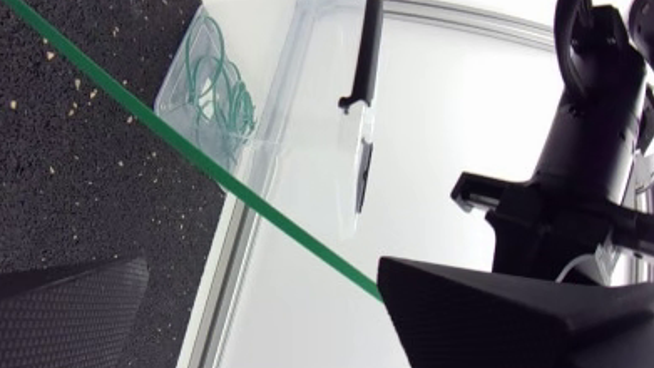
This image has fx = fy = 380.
Prompt: What is the distance between the camera and pixel (536,2) in mm? Roughly is fine.
Response: 652

Prompt: What distance is pixel (266,357) from the camera at in mm? Roughly is fine.
Response: 551

Prompt: Tell me the distance from the camera to pixel (440,34). Use mm. Roughly is fine.
Response: 750

Prompt: How much distance lies between pixel (69,131) and pixel (266,357), point to point in mm? Roughly is fine.
Response: 471

Prompt: At what distance from the camera does pixel (79,216) appear in mm? Roughly is fine.
Response: 227

Prompt: Looking at this photo, what's the depth of pixel (69,131) in mm? Roughly is fine.
Response: 204

Prompt: please estimate depth for pixel (327,169)
Use mm. Roughly is fine.
Response: 261

